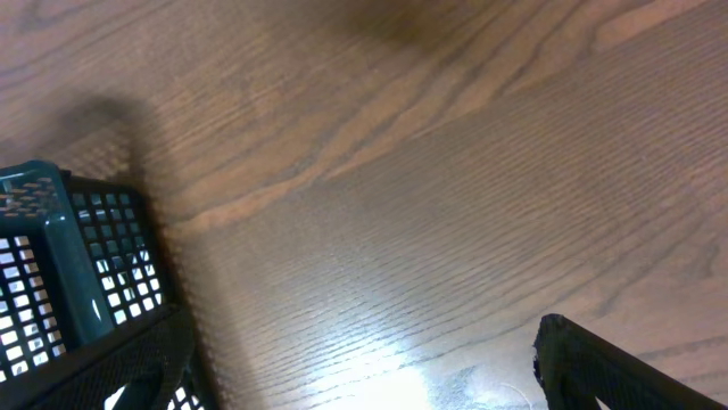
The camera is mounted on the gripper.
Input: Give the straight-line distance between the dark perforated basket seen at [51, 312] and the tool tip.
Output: 0.345 m
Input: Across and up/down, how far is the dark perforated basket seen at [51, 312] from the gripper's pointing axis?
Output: left: 0.264 m / down: 0.143 m
